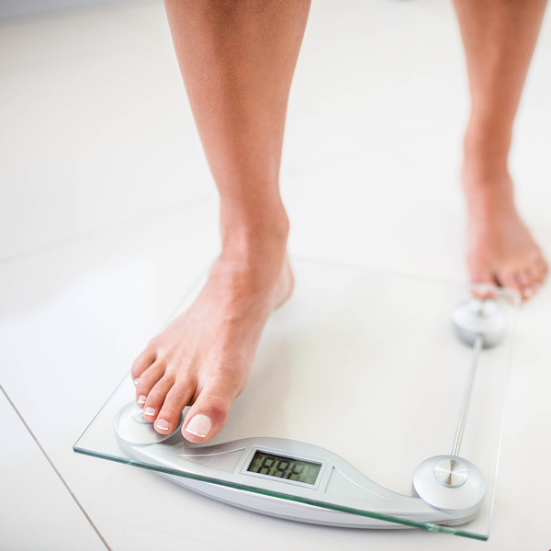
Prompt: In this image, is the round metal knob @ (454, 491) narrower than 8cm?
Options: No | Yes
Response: Yes

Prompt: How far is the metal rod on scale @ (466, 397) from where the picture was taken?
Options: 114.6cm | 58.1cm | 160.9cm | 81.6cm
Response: 58.1cm

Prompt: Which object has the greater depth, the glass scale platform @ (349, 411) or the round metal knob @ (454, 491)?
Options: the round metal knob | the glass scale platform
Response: the glass scale platform

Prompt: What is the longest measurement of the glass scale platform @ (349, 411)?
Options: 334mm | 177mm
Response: 334mm

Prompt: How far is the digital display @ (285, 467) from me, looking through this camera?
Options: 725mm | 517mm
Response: 517mm

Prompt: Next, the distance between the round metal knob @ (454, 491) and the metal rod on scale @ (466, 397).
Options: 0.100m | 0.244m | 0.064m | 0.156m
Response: 0.100m

